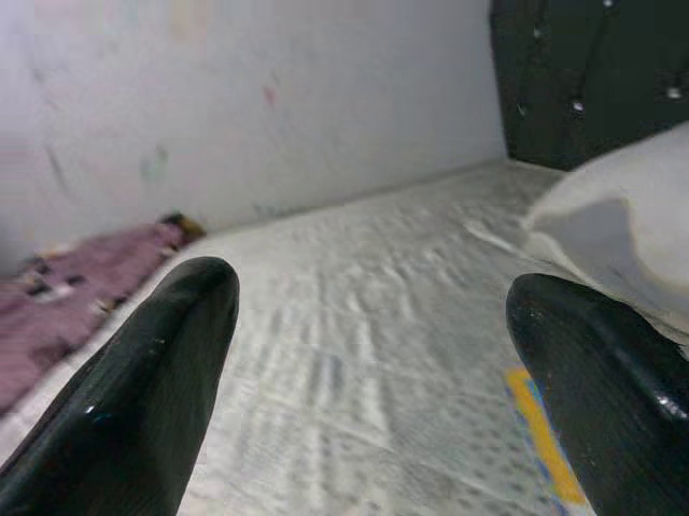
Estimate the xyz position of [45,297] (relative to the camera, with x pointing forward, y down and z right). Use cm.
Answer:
(113.9, 10.7, -77.8)

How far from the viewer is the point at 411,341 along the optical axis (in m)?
0.550

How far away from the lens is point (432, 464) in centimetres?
36.1

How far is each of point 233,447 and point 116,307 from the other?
2.194 ft

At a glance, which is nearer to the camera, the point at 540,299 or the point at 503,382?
the point at 540,299

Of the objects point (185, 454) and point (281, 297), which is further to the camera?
point (281, 297)

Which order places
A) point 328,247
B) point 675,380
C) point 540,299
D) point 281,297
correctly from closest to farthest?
point 675,380, point 540,299, point 281,297, point 328,247

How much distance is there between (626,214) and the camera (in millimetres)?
467

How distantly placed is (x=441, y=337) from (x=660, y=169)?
30.0 centimetres

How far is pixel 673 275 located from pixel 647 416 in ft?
1.376

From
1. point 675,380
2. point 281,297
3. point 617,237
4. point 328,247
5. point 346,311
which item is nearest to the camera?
point 675,380

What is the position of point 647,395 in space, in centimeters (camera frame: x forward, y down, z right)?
(6.1, 2.0, 4.3)

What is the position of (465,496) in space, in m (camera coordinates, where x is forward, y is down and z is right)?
(0.327, 0.181, 0.092)

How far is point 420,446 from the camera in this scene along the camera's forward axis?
1.254ft

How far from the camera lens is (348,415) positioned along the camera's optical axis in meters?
0.446

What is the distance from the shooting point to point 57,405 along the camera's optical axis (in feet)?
0.190

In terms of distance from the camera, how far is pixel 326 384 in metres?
0.506

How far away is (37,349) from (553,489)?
2.682 feet

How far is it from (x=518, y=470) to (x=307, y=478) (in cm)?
17.5

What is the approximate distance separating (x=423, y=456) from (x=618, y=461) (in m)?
0.337

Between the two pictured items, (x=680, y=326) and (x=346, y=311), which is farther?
(x=346, y=311)

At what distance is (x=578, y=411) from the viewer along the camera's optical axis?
0.077m

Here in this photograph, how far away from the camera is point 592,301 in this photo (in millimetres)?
78
